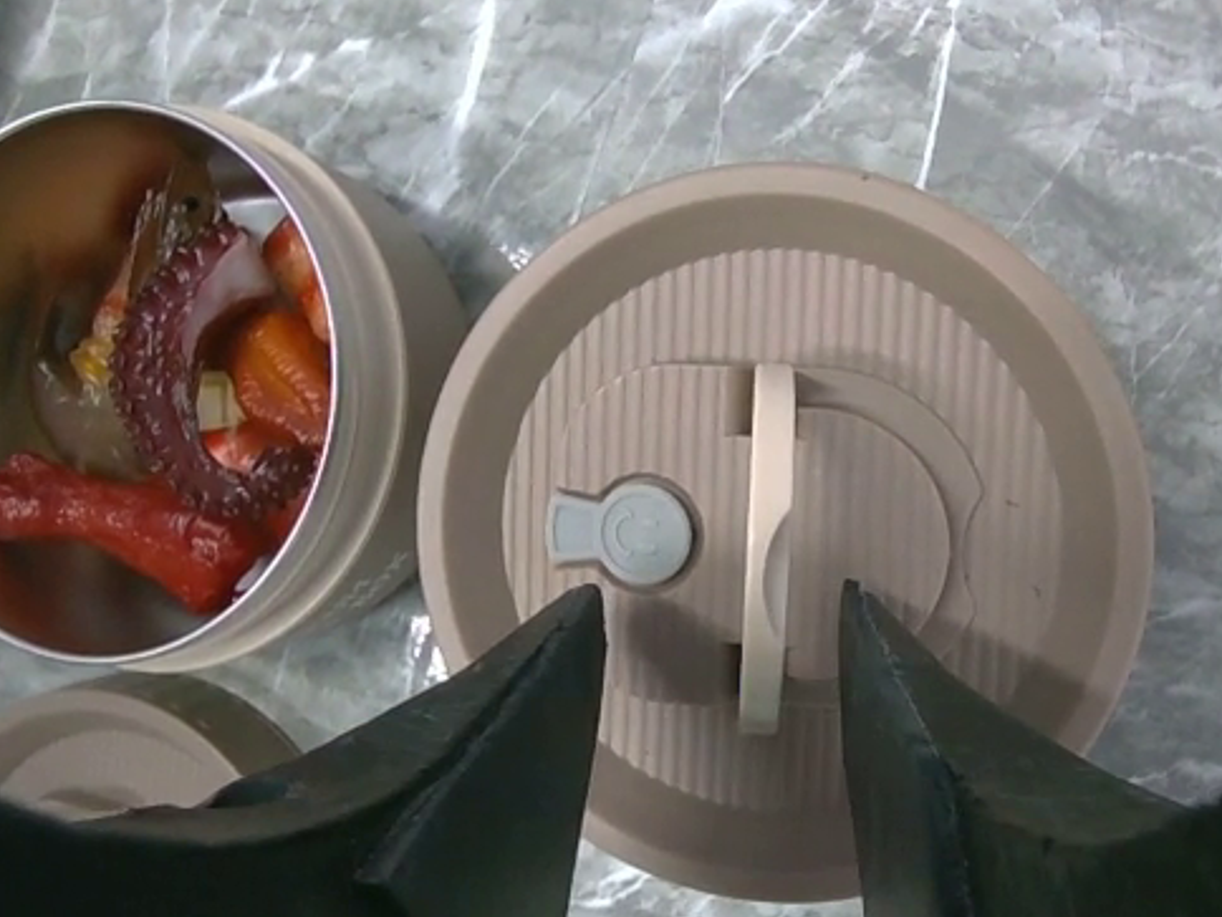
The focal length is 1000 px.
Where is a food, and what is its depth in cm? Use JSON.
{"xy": [190, 501], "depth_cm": 20.1}
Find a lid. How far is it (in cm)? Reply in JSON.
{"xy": [768, 387], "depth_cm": 14.6}
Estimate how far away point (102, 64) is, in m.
0.253
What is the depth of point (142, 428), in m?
0.198
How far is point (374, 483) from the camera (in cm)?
18.8
